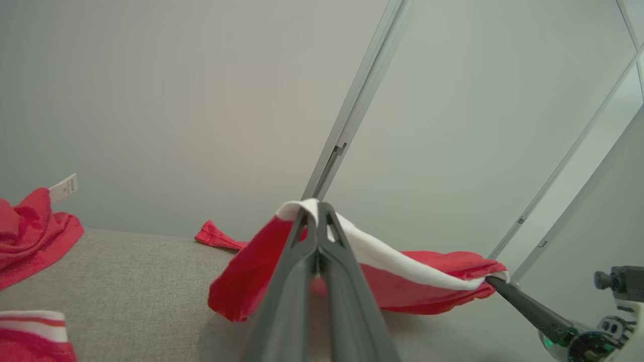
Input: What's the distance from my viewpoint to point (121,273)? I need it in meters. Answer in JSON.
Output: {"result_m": 0.206}
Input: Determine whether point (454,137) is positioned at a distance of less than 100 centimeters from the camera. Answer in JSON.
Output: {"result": true}
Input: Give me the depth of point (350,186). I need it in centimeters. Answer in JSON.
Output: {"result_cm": 68.5}
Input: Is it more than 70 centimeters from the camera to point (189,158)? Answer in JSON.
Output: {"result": false}
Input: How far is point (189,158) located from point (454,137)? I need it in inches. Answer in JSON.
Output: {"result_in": 28.2}
